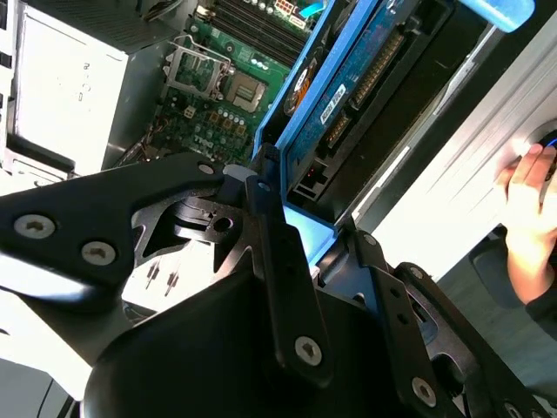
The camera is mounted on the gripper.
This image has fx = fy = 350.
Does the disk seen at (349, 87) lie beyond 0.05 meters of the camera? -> yep
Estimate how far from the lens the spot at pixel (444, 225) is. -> around 0.536 meters
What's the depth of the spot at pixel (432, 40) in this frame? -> around 0.108 meters
